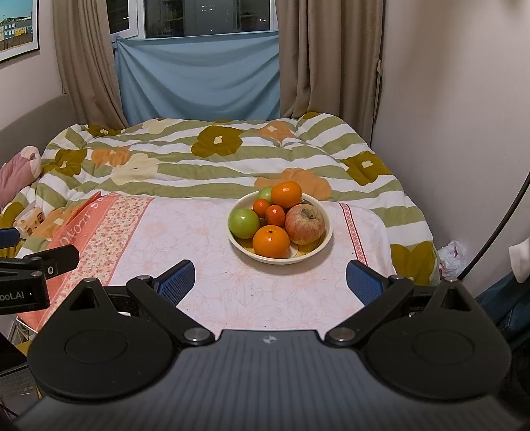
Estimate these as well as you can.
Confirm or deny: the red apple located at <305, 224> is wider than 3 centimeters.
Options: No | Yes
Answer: Yes
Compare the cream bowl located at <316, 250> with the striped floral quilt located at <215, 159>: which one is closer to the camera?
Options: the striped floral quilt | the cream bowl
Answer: the cream bowl
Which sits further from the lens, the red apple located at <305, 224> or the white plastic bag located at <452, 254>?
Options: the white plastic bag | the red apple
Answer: the white plastic bag
